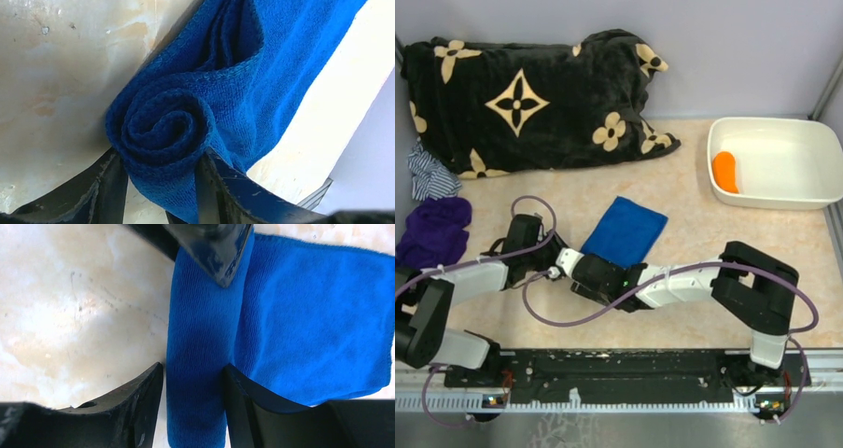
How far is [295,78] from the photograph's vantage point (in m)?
0.230

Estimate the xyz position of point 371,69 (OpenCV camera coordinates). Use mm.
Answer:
(265, -65, 513)

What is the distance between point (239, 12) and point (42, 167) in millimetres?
108

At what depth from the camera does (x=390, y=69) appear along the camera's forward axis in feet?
2.129

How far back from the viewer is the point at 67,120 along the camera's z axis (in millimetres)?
116

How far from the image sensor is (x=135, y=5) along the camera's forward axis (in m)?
0.116

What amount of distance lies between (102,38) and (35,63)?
0.026 m

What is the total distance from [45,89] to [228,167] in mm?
69

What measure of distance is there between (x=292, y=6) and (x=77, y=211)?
6.32 inches

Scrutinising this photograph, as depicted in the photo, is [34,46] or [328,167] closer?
[34,46]

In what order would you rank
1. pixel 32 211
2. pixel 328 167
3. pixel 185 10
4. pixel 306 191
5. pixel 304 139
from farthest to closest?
pixel 328 167, pixel 306 191, pixel 304 139, pixel 185 10, pixel 32 211

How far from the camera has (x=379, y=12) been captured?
38.0cm

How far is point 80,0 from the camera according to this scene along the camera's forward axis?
0.320 ft

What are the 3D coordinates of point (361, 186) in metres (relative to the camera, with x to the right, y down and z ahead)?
(0.371, 0.172, 0.769)

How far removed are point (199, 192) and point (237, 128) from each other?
0.181ft

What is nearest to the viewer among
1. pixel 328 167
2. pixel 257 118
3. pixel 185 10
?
pixel 185 10

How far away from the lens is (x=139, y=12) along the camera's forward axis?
11.8 cm

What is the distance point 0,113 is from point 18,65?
0.056ft

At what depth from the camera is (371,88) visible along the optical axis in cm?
60.2

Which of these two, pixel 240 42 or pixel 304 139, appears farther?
pixel 304 139

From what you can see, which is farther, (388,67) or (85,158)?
(388,67)

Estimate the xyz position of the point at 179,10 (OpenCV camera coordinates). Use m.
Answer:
(-0.008, -0.044, 0.134)

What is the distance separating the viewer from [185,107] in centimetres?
13.2
